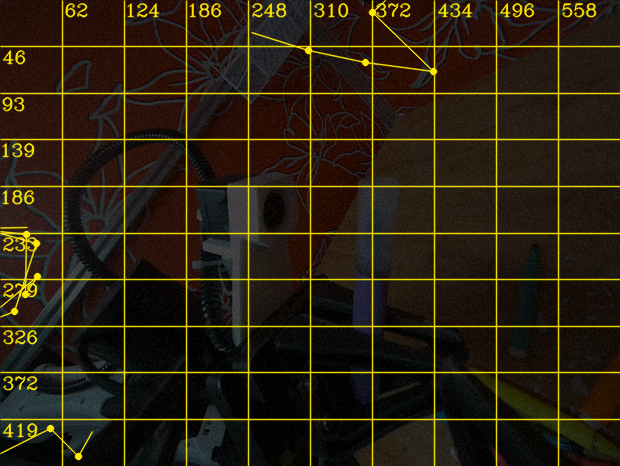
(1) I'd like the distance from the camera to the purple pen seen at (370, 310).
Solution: 11.3 centimeters
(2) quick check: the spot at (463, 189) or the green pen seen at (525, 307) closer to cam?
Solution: the green pen seen at (525, 307)
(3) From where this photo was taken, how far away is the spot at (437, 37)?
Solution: 57.3 centimeters
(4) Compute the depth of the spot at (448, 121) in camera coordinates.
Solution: 57.2 centimeters
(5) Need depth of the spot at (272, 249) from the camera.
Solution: 15.1 centimeters
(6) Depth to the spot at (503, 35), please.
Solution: 50.4 centimeters
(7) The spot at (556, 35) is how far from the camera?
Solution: 46.1 centimeters
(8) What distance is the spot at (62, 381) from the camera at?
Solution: 29.8 centimeters
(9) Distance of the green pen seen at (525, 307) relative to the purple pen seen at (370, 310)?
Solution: 25.8 centimeters
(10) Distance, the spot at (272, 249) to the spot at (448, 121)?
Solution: 59.3 centimeters
